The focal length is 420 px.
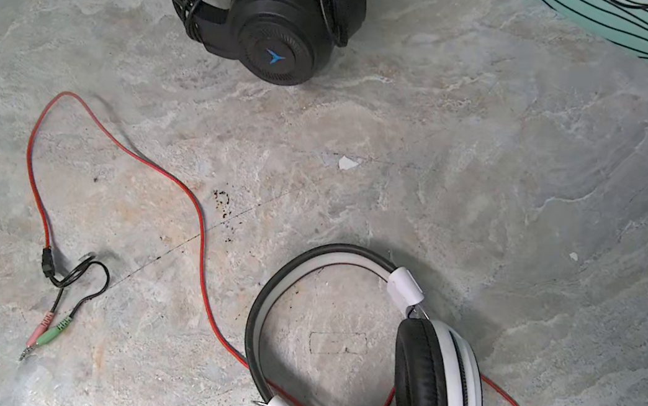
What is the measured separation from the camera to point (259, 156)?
0.47 meters

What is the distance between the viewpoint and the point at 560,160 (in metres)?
0.47

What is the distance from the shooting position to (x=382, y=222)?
440mm

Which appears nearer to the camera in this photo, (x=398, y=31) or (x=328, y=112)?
(x=328, y=112)

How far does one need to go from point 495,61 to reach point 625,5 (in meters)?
0.15

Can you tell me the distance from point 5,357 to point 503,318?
0.48m

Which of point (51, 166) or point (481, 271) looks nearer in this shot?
point (481, 271)

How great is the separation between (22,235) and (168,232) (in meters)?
0.15

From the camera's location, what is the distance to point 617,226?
446 millimetres

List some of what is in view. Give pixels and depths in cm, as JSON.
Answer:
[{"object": "black headphones", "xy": [276, 17], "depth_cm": 37.3}]

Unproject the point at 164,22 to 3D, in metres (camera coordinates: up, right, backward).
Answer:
(0.202, -0.195, -0.530)

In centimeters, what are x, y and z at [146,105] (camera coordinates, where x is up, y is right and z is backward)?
(10.2, -20.3, -48.6)

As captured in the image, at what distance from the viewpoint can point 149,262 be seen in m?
0.42

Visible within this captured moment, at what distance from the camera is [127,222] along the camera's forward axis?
432 millimetres

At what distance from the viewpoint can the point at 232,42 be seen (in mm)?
407

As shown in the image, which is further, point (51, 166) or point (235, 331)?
point (51, 166)

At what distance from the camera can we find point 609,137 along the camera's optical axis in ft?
1.59

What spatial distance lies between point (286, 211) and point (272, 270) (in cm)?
6.1
